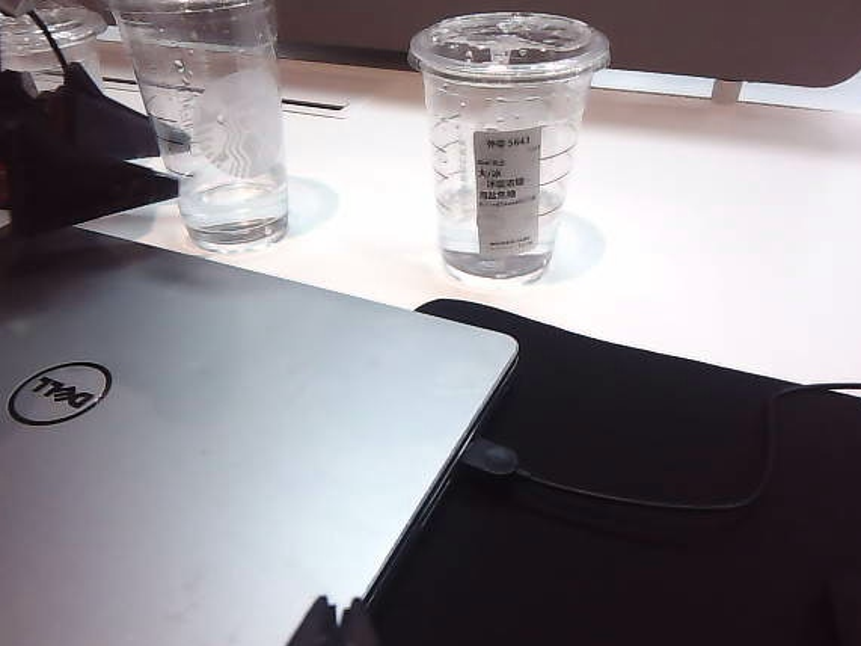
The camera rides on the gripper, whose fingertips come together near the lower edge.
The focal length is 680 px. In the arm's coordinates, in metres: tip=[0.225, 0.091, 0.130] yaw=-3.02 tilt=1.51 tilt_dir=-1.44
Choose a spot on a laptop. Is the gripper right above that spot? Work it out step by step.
Laptop: at (178, 446)
Spot straight below the gripper: below the picture
Error right in the picture ≈ -0.080 m
Error up in the picture ≈ 0.132 m
Picture right, in the arm's axes = (cos(yaw), sin(yaw)) = (cos(-3.02), sin(-3.02)) = (-0.993, -0.121)
Picture up, in the arm's axes = (-sin(yaw), cos(yaw)) = (0.121, -0.993)
Move = error right × picture right + error up × picture up = -0.080 × (-0.993, -0.121) + 0.132 × (0.121, -0.993) = (0.095, -0.121) m
Target = tip + move = (0.225, 0.091) + (0.095, -0.121) = (0.320, -0.030) m
Length of the move = √(0.095² + (-0.121)²) = 0.154 m
Lined up (within 0.02 m)? 0.154 ≥ 0.02, so no
